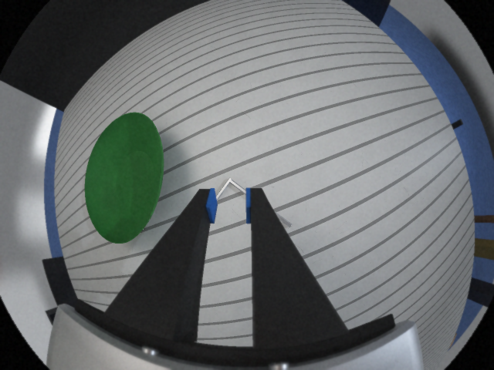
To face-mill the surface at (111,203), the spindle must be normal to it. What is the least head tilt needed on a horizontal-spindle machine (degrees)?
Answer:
56°.
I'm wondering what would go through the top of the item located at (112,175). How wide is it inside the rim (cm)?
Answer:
15.7 cm.
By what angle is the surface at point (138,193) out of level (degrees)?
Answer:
0°.
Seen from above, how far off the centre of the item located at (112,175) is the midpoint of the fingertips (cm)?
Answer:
15.7 cm.
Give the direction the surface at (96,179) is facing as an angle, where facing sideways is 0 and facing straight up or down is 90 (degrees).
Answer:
46°.
